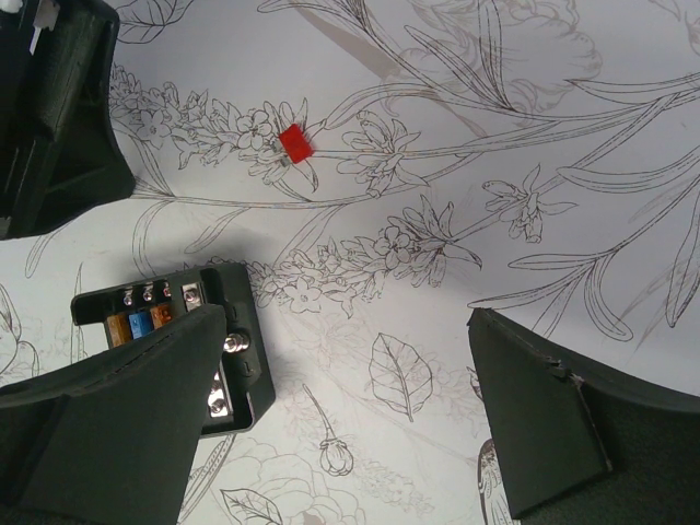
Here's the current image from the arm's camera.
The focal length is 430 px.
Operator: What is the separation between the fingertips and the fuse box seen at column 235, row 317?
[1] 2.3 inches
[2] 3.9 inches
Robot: 2
